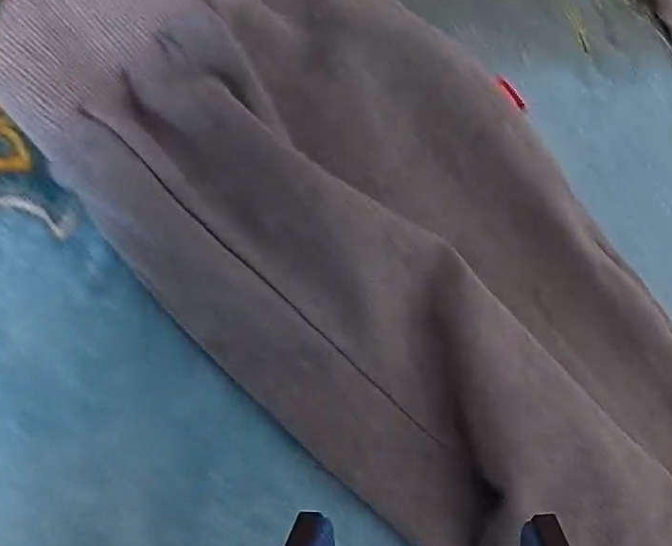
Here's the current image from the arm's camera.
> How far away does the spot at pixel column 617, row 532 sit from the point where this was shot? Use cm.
About 17.8 centimeters from the camera.
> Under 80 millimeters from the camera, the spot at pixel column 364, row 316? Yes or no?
no
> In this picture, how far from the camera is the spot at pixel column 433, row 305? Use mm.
Around 186 millimeters.
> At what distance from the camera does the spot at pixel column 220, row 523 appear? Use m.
I'd say 0.176 meters.
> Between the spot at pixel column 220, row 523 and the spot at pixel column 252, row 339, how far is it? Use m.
Approximately 0.063 meters.
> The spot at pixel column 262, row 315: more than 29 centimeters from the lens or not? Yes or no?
no
